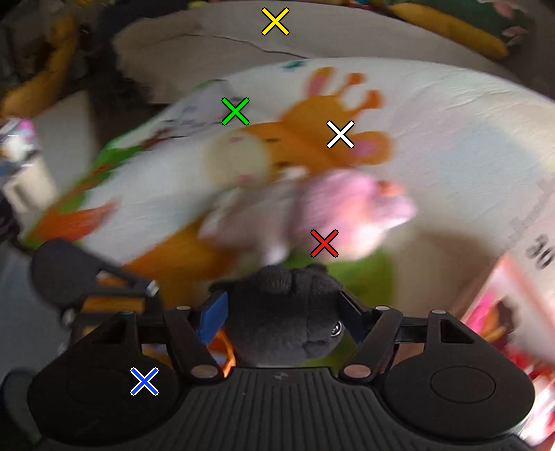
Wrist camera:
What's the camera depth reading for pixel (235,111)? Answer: Roughly 46.7 centimeters.
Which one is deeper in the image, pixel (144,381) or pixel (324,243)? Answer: Pixel (324,243).
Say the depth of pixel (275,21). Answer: Roughly 99.9 centimeters.
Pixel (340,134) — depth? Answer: Roughly 32.1 centimeters.
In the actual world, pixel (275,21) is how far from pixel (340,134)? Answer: Roughly 119.0 centimeters.
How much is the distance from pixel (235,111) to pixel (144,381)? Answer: Roughly 50.8 centimeters.
